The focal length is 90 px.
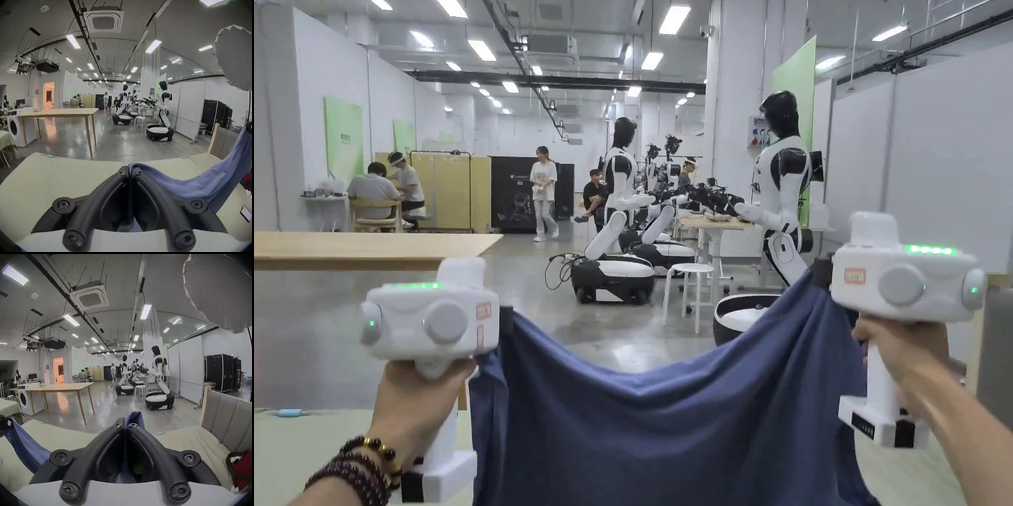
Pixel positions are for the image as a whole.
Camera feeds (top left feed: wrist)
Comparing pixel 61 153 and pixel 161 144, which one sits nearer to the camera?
pixel 61 153

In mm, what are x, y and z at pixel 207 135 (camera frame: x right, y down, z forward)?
(3346, 396, 2866)

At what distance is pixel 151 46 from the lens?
9.336 feet

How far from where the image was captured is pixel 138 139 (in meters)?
2.337

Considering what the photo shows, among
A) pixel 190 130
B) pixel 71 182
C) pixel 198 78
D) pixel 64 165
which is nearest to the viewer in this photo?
pixel 71 182

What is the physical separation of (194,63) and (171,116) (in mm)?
6676

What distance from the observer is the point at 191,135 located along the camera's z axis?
2299 millimetres

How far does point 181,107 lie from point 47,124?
533.7cm

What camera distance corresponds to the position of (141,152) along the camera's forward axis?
1741mm

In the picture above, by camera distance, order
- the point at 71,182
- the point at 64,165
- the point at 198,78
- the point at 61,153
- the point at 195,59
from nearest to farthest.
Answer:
the point at 71,182 < the point at 64,165 < the point at 61,153 < the point at 195,59 < the point at 198,78

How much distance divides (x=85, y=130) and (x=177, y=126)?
312.3 cm

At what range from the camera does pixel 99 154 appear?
63.86 inches

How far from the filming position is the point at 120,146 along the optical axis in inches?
77.43

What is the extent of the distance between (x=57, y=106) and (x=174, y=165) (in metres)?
7.174

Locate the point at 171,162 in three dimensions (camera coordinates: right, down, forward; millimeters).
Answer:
(406, 327, 731)

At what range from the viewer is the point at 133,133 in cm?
276.1

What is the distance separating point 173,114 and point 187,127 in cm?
83.5

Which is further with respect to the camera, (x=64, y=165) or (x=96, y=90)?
(x=96, y=90)

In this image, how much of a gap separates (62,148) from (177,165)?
6.644ft

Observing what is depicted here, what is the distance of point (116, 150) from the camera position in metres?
1.782

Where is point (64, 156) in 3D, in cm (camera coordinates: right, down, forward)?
(-111.2, 55.0, 138.9)

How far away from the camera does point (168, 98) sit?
6.413ft
